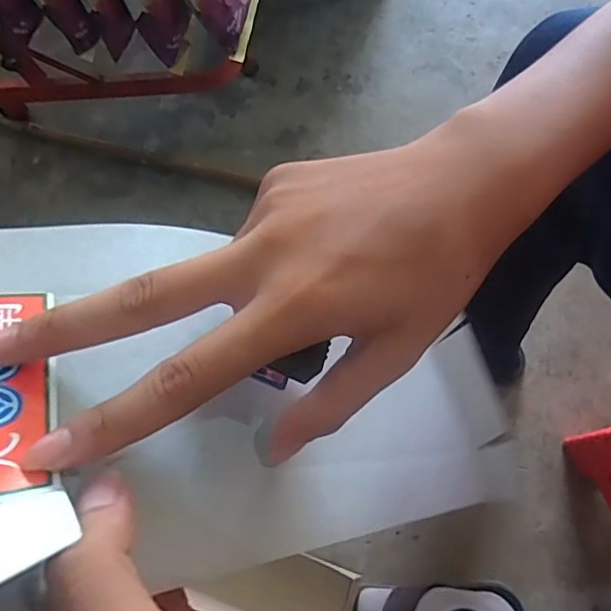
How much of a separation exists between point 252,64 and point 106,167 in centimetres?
33.5

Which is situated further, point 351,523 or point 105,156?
point 105,156

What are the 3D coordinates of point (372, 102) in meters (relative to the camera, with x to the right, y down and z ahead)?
(0.133, -0.394, 0.984)

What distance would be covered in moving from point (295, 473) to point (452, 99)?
0.940 m

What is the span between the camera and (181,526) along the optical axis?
20.4 centimetres

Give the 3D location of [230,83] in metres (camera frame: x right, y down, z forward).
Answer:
(-0.138, -0.438, 1.035)

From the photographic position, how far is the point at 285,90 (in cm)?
103.3

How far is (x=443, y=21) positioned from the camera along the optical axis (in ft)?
3.416

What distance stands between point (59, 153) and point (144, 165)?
0.525 feet

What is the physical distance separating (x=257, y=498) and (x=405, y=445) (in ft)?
0.367

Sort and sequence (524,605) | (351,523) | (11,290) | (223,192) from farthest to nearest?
(223,192), (524,605), (351,523), (11,290)

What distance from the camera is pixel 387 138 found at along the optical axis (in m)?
0.962

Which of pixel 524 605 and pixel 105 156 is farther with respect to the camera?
pixel 105 156

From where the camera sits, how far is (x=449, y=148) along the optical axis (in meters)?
0.199

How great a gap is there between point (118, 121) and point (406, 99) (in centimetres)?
56.4

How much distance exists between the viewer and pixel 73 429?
0.623 ft

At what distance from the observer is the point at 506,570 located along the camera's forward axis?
0.672m

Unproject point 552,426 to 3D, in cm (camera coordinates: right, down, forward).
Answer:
(35.2, 16.9, 71.6)

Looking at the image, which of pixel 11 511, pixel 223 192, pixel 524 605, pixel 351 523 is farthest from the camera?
pixel 223 192

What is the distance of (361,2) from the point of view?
1.084 meters

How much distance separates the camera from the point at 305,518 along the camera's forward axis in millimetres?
234

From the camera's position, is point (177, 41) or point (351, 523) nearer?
point (351, 523)

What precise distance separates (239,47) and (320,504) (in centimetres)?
66.4
